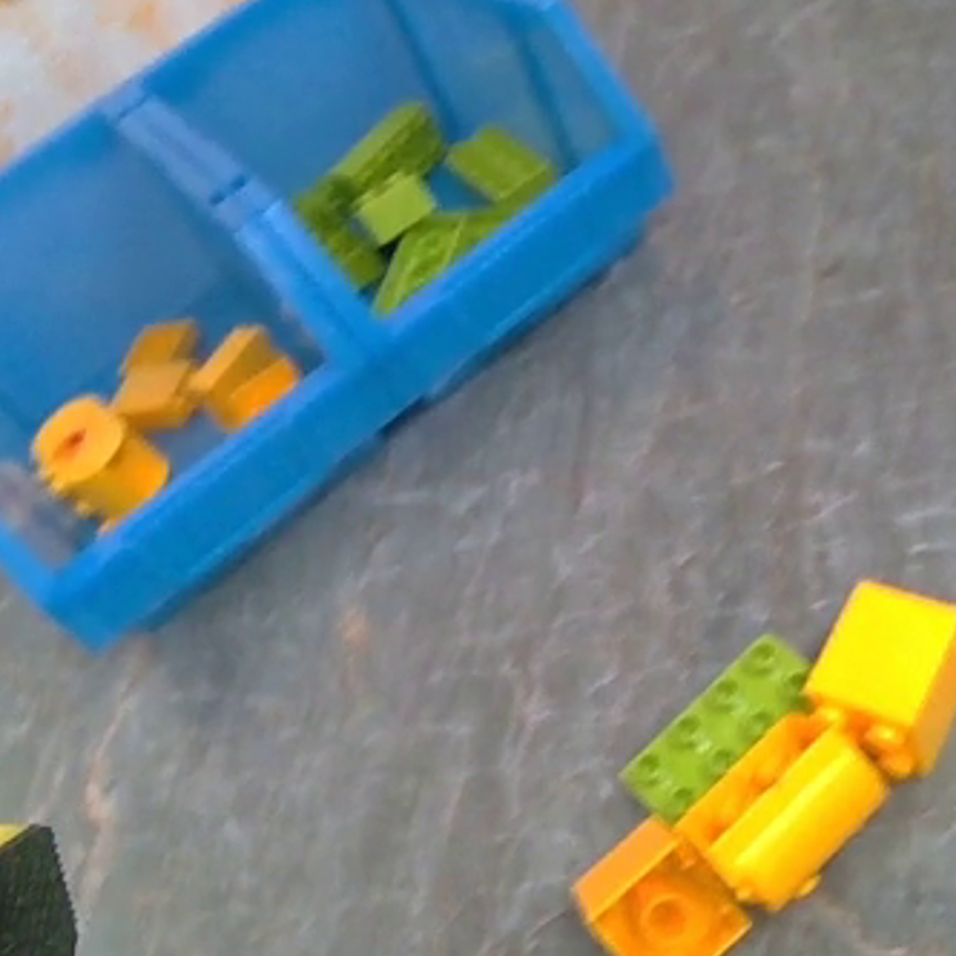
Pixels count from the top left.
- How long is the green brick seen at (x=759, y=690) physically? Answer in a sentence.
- Along its longest axis, the green brick seen at (x=759, y=690) measures 6.4 cm.
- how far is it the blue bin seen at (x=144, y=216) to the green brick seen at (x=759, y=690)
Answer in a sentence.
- The estimated distance from the green brick seen at (x=759, y=690) to the blue bin seen at (x=144, y=216) is 42.4 cm.
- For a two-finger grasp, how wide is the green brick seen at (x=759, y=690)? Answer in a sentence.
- The true width of the green brick seen at (x=759, y=690) is 2.2 cm.
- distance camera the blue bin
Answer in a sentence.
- In camera coordinates, the blue bin has a depth of 58.5 cm.
